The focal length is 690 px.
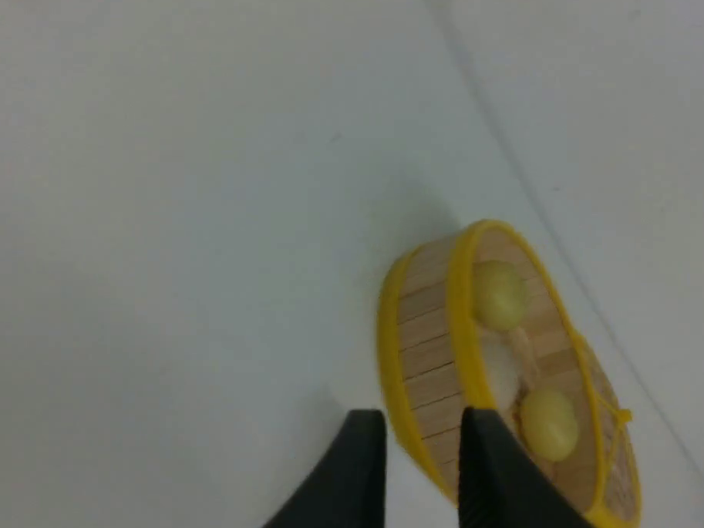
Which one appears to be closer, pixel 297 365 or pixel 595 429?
pixel 297 365

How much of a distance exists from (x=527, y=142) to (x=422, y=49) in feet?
0.68

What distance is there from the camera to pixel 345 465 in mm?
94

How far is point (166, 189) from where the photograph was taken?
0.33 m

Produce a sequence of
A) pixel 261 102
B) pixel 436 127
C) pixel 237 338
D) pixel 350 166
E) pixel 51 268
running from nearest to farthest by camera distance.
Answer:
pixel 51 268
pixel 237 338
pixel 261 102
pixel 350 166
pixel 436 127

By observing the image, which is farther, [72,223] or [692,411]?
[692,411]

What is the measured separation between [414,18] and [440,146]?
149 millimetres

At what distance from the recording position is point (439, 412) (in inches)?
16.50

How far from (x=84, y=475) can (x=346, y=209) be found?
259mm

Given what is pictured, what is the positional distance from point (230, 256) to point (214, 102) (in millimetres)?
86

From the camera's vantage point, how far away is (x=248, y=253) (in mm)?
370

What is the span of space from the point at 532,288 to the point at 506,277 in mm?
62

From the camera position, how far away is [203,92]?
0.37 m

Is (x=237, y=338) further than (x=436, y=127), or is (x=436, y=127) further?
(x=436, y=127)

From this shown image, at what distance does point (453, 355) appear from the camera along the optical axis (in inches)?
16.35

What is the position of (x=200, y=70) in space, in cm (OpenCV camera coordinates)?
(-8.0, -10.3, 37.8)

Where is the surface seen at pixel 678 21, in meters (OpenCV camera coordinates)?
(0.344, -0.255, 0.720)

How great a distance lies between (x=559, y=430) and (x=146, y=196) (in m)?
0.36

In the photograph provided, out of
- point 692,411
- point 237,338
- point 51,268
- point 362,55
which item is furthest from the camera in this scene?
point 692,411

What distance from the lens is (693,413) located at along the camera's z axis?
3.325 ft

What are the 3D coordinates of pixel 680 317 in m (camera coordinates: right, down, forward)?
(0.445, 0.072, 0.919)

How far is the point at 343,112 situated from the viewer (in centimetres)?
51.0

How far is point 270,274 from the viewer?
14.92 inches
